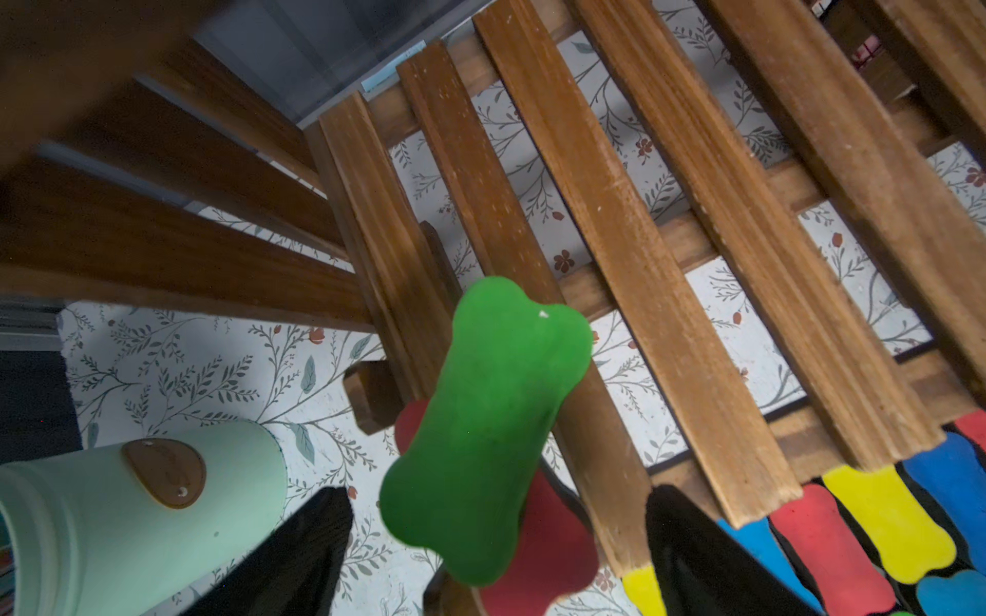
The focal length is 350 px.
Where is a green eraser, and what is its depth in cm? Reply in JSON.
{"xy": [453, 488], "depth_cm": 8.7}
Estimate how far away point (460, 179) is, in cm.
13.9
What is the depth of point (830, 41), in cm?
11.8
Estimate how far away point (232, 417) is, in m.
0.324
